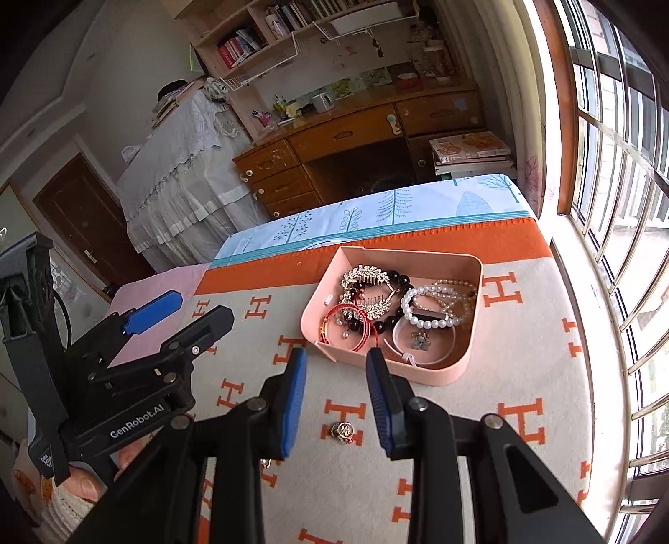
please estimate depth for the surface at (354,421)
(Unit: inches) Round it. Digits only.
9
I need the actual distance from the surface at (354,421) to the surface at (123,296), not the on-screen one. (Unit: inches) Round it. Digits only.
70
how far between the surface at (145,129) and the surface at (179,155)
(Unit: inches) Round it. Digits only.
24
